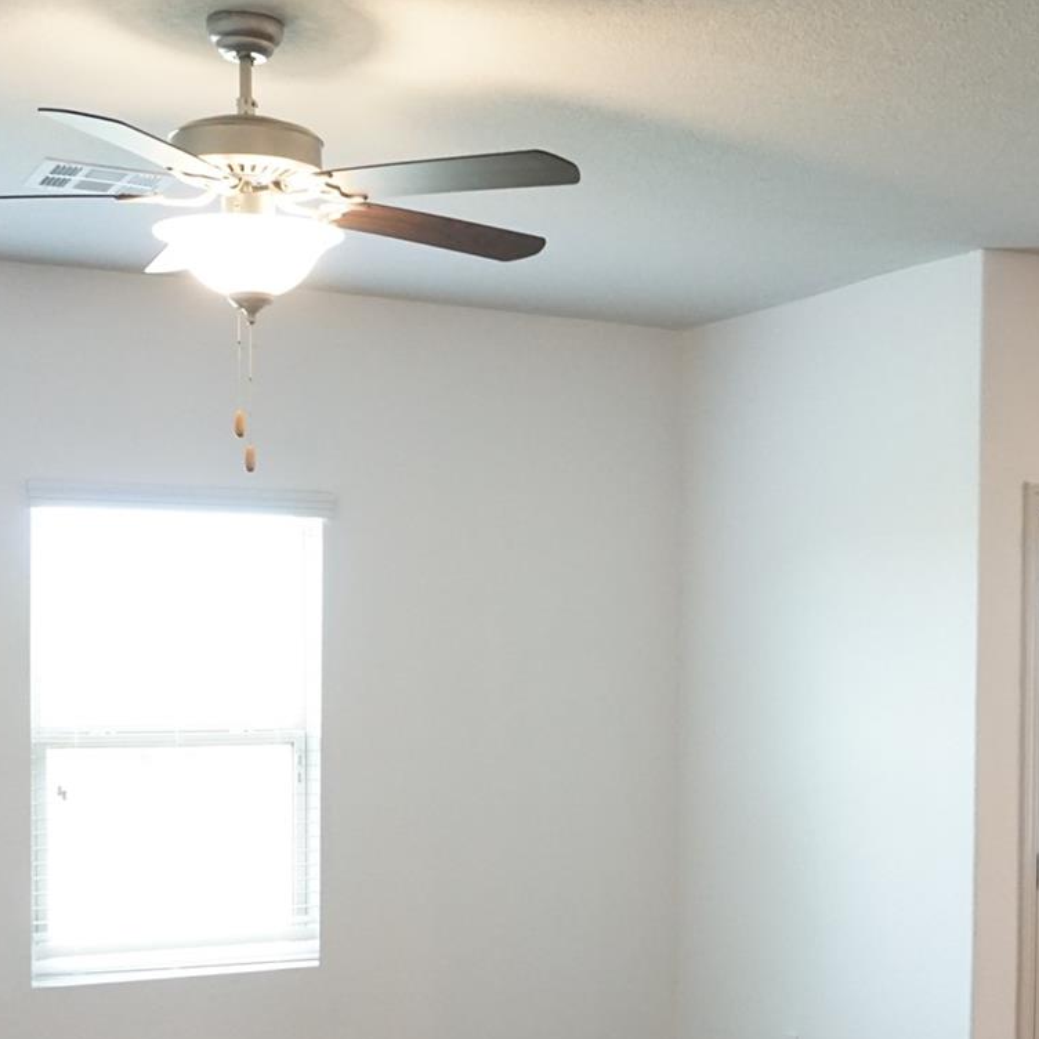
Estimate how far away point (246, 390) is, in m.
3.269
